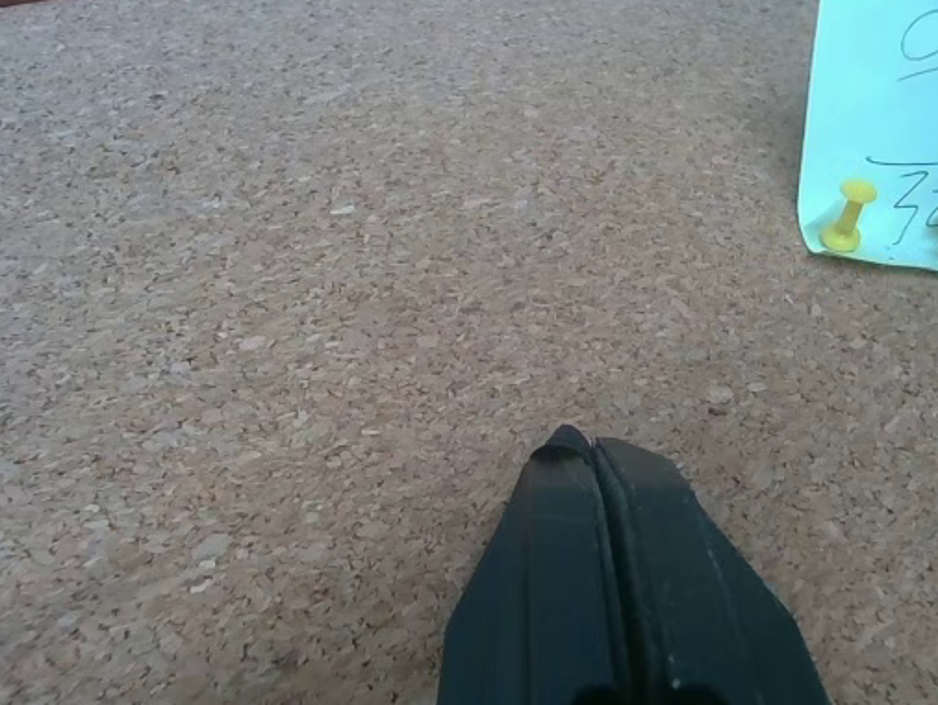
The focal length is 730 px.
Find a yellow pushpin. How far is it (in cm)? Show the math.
Location: (842, 236)
Edges: (834, 251), (866, 181)
Size in pixels = √((866 - 834)² + (251 - 181)²) = 77 px
True size ≈ 1.4 cm
Distance = focal length × true size / size in pixels = 730 × 1.4 / 77 = 13.3 cm
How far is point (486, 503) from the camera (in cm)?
10.1
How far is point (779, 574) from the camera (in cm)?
9.9
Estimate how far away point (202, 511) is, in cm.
9.7
